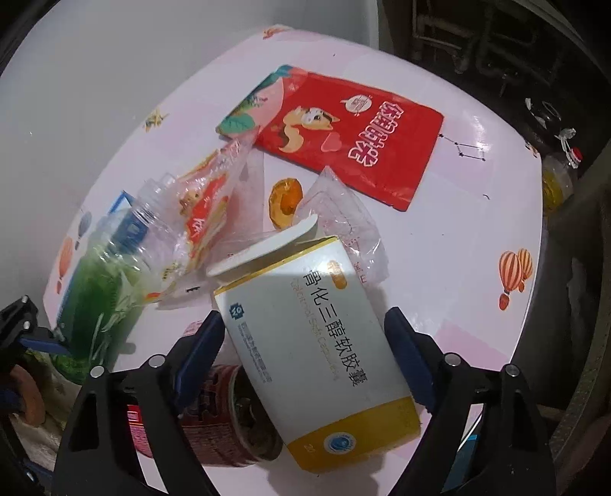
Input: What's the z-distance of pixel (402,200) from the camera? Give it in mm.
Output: 163
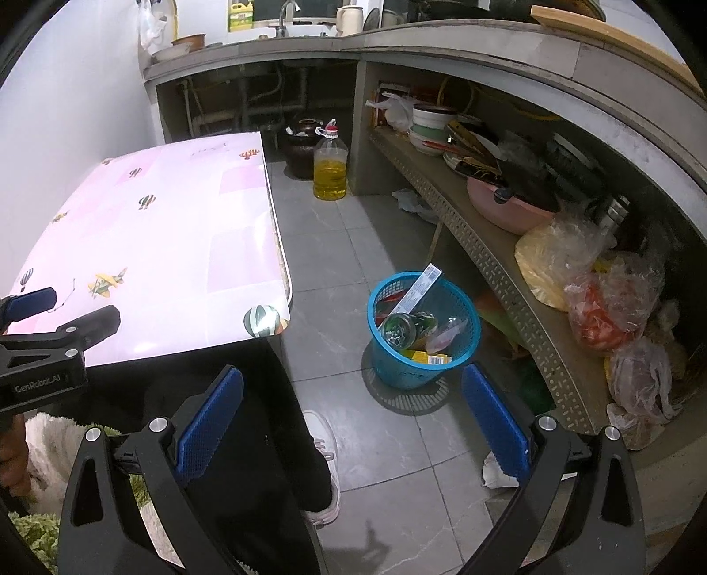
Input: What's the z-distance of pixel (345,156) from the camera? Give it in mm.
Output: 1111
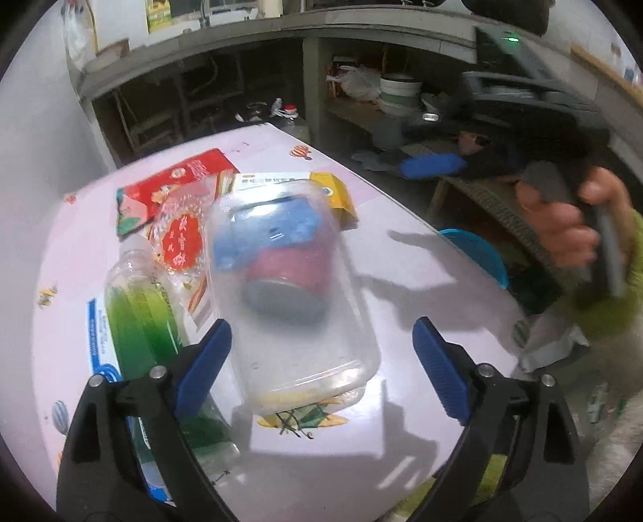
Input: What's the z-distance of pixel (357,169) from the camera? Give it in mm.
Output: 1179
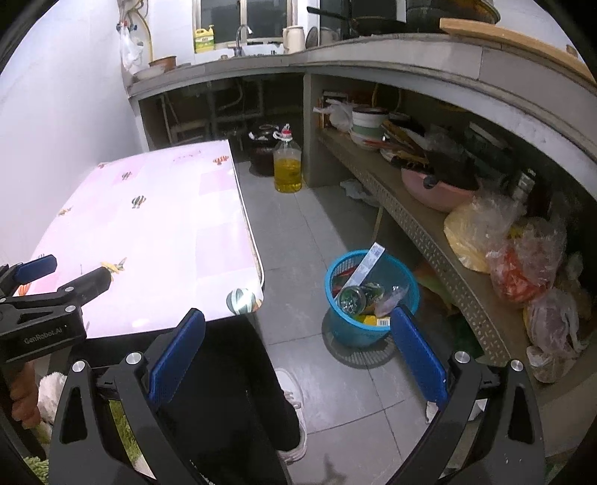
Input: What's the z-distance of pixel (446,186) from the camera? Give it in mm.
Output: 447
